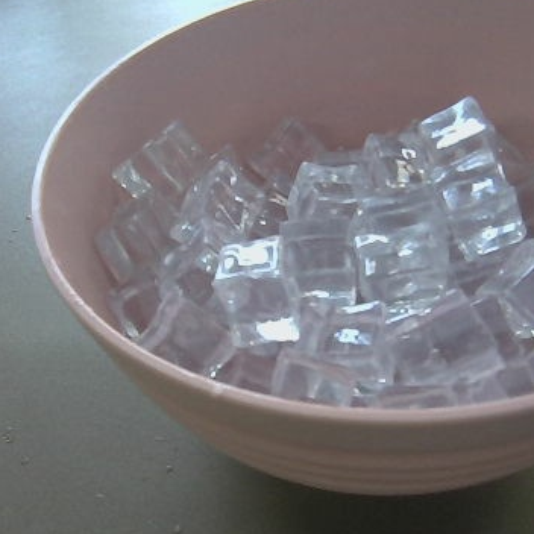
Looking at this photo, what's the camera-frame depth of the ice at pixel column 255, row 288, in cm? 20.8 cm
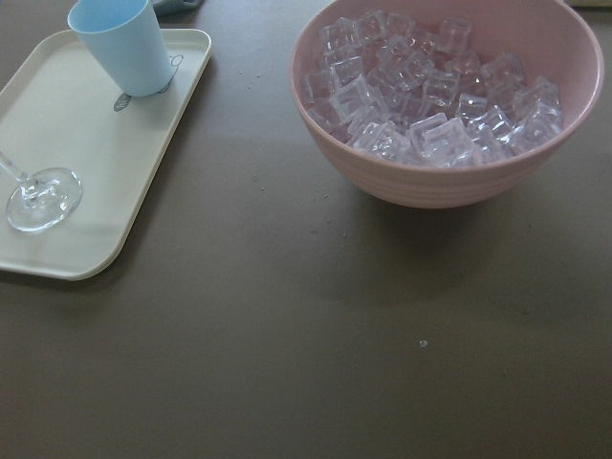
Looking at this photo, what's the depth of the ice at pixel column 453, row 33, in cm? 32.6 cm
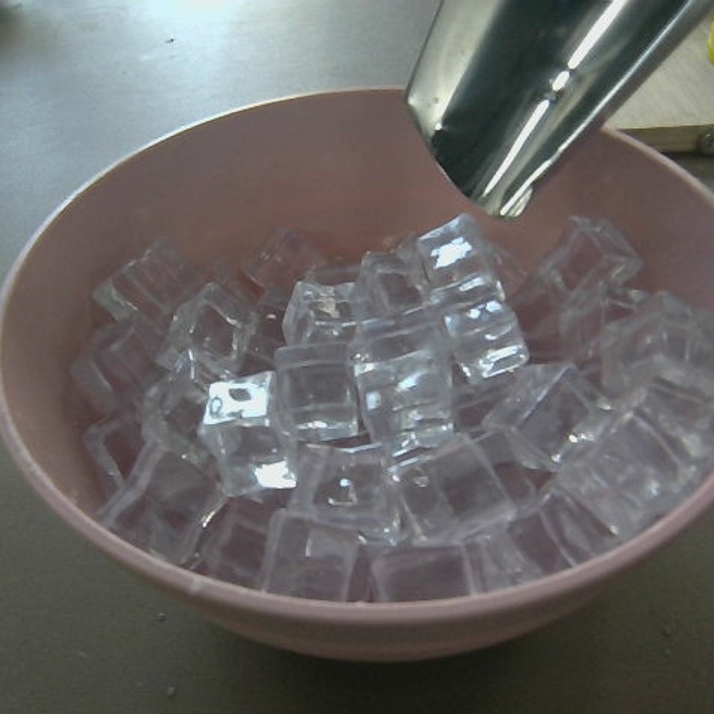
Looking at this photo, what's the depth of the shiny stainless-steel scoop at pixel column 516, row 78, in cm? 19.3 cm
